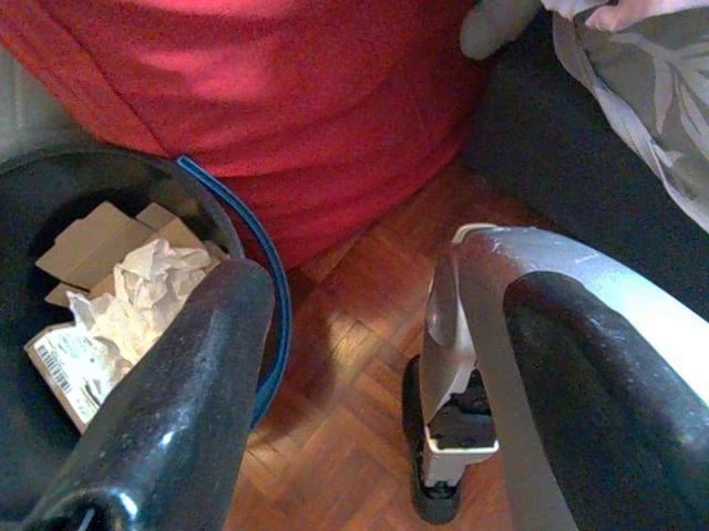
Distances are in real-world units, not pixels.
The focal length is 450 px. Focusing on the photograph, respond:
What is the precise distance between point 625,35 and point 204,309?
15.33 inches

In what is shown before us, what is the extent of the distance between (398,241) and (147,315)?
323 mm

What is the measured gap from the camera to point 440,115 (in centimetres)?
54.6

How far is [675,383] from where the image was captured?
0.062 m

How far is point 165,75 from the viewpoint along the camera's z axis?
10.94 inches

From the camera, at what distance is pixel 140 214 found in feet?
1.449

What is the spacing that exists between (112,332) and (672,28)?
565 millimetres

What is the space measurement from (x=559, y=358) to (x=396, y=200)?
520 mm

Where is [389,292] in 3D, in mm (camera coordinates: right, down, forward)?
(47, 38, 598)

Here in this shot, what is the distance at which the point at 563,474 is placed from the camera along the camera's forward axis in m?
0.077

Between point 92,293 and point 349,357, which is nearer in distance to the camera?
point 92,293

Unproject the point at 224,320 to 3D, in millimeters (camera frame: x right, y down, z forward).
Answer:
(-21, 9, 73)

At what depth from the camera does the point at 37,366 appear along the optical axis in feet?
1.478

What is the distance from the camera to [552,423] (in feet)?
0.266

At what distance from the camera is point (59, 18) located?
224 millimetres

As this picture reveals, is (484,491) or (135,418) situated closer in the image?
(135,418)

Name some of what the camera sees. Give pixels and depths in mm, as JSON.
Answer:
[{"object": "parquet floor", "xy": [355, 333], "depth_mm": 590}]

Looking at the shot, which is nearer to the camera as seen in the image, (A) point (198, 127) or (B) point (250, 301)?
(B) point (250, 301)
